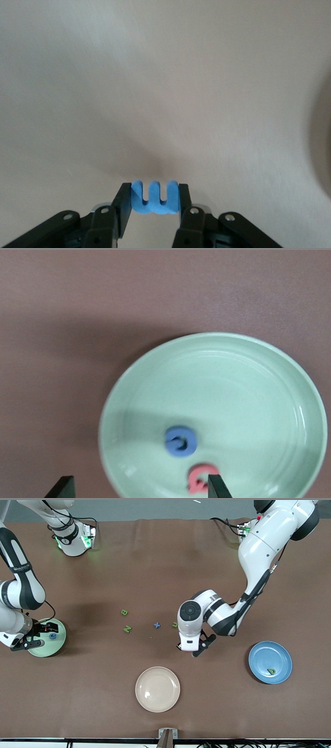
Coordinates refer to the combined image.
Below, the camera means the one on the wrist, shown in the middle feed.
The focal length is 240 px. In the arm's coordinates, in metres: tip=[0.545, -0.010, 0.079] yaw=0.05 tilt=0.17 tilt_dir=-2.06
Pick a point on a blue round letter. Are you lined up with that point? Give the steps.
Blue round letter: pixel (180, 441)
Spot straight below the gripper: (152, 432)
Offset right in the picture ~ 0.027 m
Offset up in the picture ~ -0.005 m
Picture right, in the arm's axes = (cos(yaw), sin(yaw)) = (cos(0.05), sin(0.05)) = (0.999, 0.050)
Picture up, in the arm's axes = (-sin(yaw), cos(yaw)) = (-0.050, 0.999)
Move = offset right * picture right + offset up * picture up = 0.027 * (0.999, 0.050) + (-0.005) * (-0.050, 0.999) = (0.027, -0.004) m
Target = tip + move = (0.545, -0.010) + (0.027, -0.004) = (0.572, -0.014) m
Length of the move = sqrt(0.027**2 + (-0.004)**2) = 0.027 m
Lined up (within 0.02 m)? 0.027 >= 0.02, so no
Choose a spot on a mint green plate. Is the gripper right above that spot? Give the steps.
Mint green plate: pixel (282, 378)
Spot straight below the gripper: (152, 432)
Offset right in the picture ~ 0.115 m
Offset up in the picture ~ 0.057 m
Picture right, in the arm's axes = (cos(yaw), sin(yaw)) = (cos(0.05), sin(0.05)) = (0.999, 0.050)
Picture up, in the arm's axes = (-sin(yaw), cos(yaw)) = (-0.050, 0.999)
Move = offset right * picture right + offset up * picture up = 0.115 * (0.999, 0.050) + 0.057 * (-0.050, 0.999) = (0.112, 0.063) m
Target = tip + move = (0.545, -0.010) + (0.112, 0.063) = (0.657, 0.053) m
Length of the move = sqrt(0.112**2 + 0.063**2) = 0.129 m
Lined up (within 0.02 m)? 0.129 >= 0.02, so no
